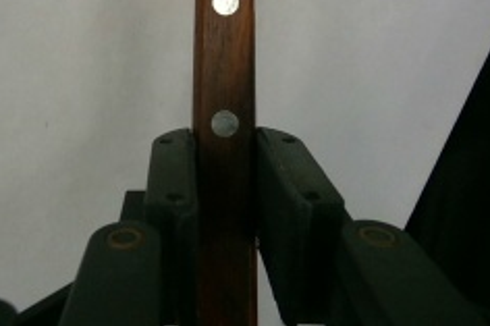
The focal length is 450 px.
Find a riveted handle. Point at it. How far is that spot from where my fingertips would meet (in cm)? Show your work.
Where the fingertips would meet: pixel (225, 165), depth ~ 11.4 cm
Riveted handle: pixel (225, 73), depth ~ 8.7 cm
Ahead = object depth - fingertip depth = 8.7 - 11.4 = -2.7 cm
Right of the fingertips ~ -0.2 cm
Down from the fingertips ~ -1.9 cm
Straight-line distance = sqrt(ahead**2 + right**2 + down**2) = sqrt((-2.7)**2 + (-0.2)**2 + (-1.9)**2) = 3.3 cm
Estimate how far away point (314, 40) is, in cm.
14.5
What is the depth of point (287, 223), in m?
0.074
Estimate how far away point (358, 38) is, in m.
0.148
